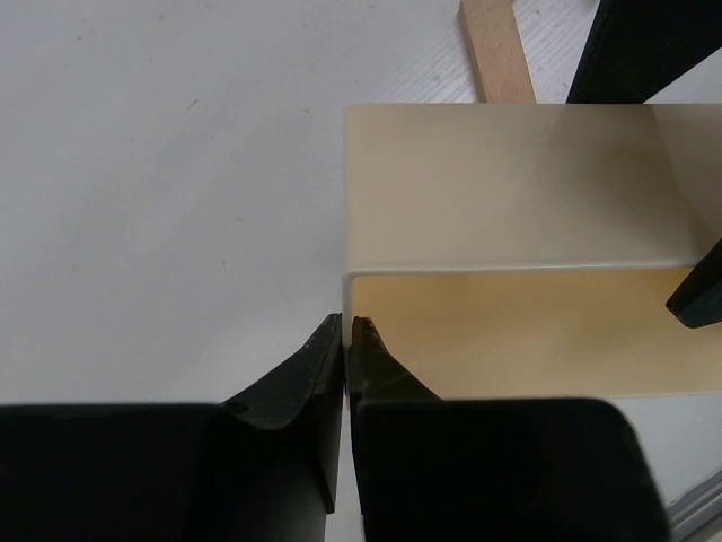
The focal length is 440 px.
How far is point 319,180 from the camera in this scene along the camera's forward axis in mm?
306

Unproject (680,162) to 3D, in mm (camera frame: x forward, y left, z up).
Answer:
(120, -87, 32)

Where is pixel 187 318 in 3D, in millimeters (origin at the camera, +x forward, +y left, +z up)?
(320, 128, -30)

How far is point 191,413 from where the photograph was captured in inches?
1.32

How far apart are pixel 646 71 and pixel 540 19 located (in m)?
0.18

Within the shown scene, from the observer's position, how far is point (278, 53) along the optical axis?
0.30m

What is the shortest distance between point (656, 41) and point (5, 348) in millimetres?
435

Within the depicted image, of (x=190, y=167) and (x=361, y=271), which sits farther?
(x=190, y=167)

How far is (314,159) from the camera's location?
0.30 meters

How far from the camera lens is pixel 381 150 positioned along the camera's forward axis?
4.70 inches

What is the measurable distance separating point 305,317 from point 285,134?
0.13 m

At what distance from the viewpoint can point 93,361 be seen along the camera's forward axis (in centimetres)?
32.9

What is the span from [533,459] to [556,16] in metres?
0.33

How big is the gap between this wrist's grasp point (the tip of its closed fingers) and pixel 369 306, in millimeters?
28

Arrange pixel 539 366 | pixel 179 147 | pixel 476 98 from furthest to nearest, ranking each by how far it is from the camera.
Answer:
pixel 179 147, pixel 476 98, pixel 539 366

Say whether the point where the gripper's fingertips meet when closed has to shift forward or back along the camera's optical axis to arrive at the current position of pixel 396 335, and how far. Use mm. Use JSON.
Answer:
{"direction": "forward", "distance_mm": 28}

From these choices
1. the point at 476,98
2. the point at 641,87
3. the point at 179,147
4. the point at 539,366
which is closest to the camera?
the point at 641,87

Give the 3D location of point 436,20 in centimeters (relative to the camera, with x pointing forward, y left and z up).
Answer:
(29.3, -4.8, 17.1)

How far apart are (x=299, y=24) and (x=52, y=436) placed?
12.87 inches

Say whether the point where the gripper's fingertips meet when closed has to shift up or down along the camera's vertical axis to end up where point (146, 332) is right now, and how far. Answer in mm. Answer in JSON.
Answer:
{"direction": "down", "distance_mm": 24}

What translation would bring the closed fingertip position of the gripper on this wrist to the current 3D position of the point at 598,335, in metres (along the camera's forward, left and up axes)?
(0.025, -0.099, -0.007)

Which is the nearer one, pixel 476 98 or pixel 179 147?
pixel 476 98

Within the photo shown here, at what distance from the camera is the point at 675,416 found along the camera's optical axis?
29.1cm

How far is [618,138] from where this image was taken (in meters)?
0.13

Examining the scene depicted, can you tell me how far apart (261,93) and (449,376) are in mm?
237

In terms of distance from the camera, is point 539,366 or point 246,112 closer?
point 539,366

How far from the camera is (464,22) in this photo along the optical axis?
0.29m
